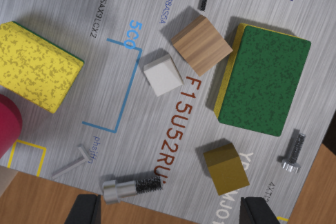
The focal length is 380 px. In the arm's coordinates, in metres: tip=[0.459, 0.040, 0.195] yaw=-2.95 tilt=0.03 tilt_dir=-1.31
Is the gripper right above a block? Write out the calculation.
Block: at (162, 75)
Where the gripper would land: (158, 80)
Offset right in the picture: about 0.005 m
Offset up in the picture: about 0.004 m
Picture right, in the arm's axes = (cos(yaw), sin(yaw)) = (cos(-2.95), sin(-2.95)) = (-0.982, -0.190)
Picture up, in the arm's axes = (-sin(yaw), cos(yaw)) = (0.190, -0.982)
Move = offset right * picture right + offset up * picture up = 0.005 * (-0.982, -0.190) + 0.004 * (0.190, -0.982) = (-0.004, -0.005) m
New position = tip + move = (0.459, 0.040) + (-0.004, -0.005) = (0.455, 0.035) m
Length of the move = sqrt((-0.004)^2 + (-0.005)^2) = 0.006 m
Lined up (within 0.02 m)? 0.006 < 0.02, so yes
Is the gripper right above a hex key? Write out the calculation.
Hex key: at (75, 164)
Where the gripper would land: (158, 80)
Offset right in the picture: about -0.089 m
Offset up in the picture: about -0.103 m
Picture right, in the arm's axes = (cos(yaw), sin(yaw)) = (cos(-2.95), sin(-2.95)) = (-0.982, -0.190)
Picture up, in the arm's axes = (-sin(yaw), cos(yaw)) = (0.190, -0.982)
Move = offset right * picture right + offset up * picture up = -0.089 * (-0.982, -0.190) + (-0.103) * (0.190, -0.982) = (0.068, 0.118) m
New position = tip + move = (0.459, 0.040) + (0.068, 0.118) = (0.527, 0.158) m
Length of the move = sqrt(0.068^2 + 0.118^2) = 0.136 m
Lined up (within 0.02 m)? 0.136 >= 0.02, so no
